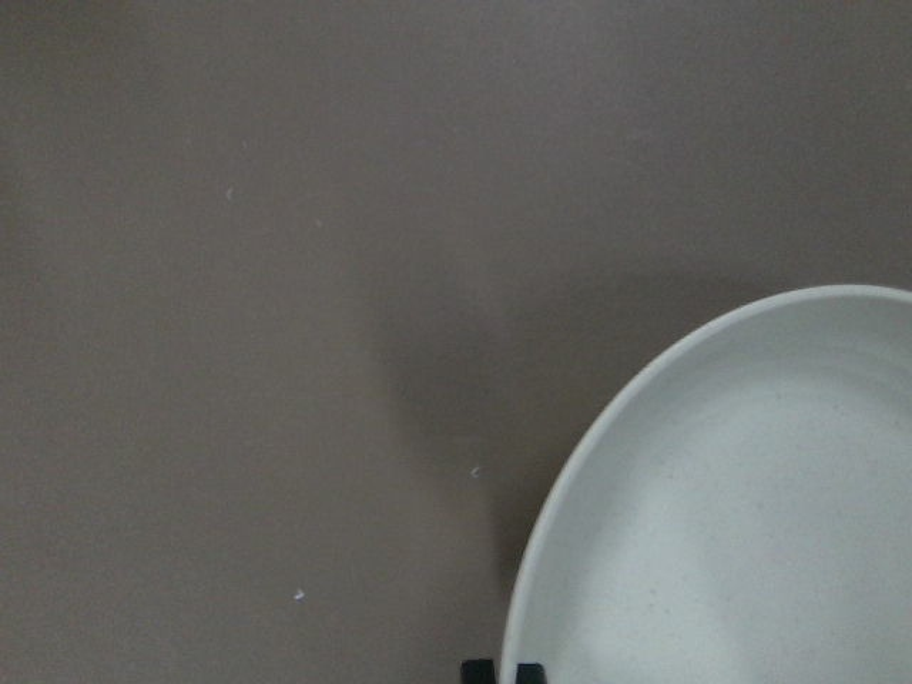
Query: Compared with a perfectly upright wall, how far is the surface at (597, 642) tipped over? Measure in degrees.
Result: 79
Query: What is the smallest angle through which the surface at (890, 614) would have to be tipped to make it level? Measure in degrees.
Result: 12
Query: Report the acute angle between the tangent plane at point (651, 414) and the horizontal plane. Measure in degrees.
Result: 27
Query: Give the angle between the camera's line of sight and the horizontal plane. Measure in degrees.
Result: 80
